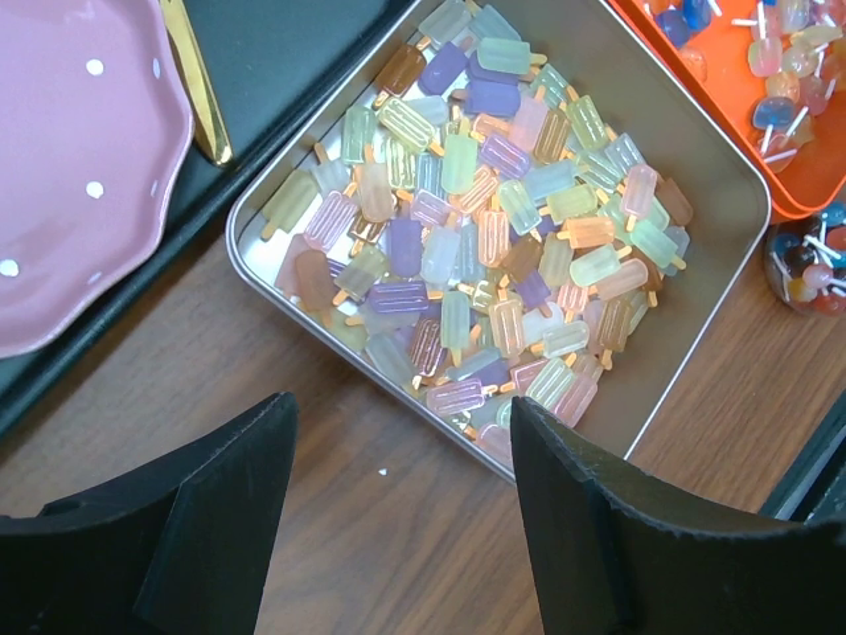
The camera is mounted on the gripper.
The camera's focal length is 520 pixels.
**How much more forward travel do the fingers need to be level with the black tray @ <263, 78>? A rough figure will do.**
15 centimeters.

**How far in the gripper's pointing direction does the silver tin @ <721, 252> lie beyond the fingertips? A rough figure will do.**
12 centimeters.

**How far do I shift left or right to line up with the silver tin @ <721, 252>? A rough figure will do.**
15 centimeters right.

**What lateral correction lines the TCP up with the black tray @ <263, 78>? A rough figure will do.**
7 centimeters left.

